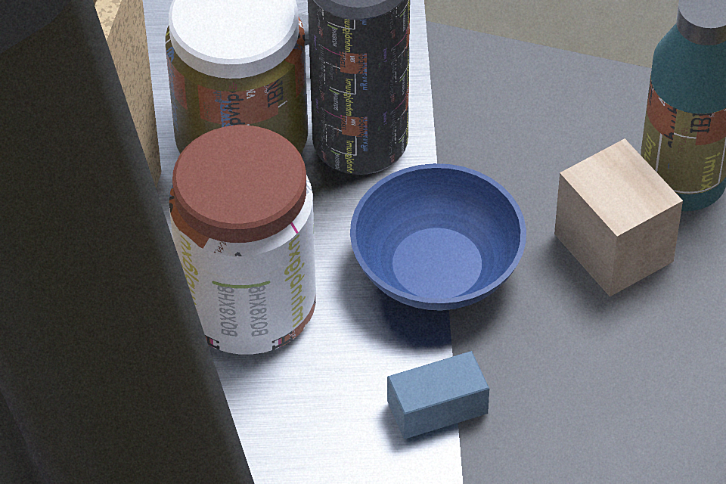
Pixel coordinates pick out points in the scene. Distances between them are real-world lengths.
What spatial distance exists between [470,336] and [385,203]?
8.7 cm

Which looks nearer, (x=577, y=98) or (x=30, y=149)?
(x=30, y=149)

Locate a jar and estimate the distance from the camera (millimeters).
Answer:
(245,237), 1231 millimeters

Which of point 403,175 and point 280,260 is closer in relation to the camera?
point 280,260

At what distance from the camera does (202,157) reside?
1250 millimetres

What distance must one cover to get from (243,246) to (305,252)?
44 mm

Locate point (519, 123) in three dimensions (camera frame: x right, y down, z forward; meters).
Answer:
(0.087, -0.066, 1.407)

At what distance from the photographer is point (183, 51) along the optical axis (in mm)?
1310

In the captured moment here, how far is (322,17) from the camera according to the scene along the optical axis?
1.290 meters

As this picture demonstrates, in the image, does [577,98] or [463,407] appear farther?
[577,98]

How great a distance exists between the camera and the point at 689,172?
134.2 cm

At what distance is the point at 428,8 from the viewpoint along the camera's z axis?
6.499 ft

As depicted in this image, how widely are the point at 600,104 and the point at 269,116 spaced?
0.652 ft

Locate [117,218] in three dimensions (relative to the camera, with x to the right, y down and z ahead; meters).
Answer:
(-0.069, -0.006, 0.708)

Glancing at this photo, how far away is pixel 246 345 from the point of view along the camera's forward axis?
129.9 cm

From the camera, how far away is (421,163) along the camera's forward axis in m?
1.389

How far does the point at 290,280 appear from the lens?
4.165 ft

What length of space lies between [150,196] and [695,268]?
65.9cm
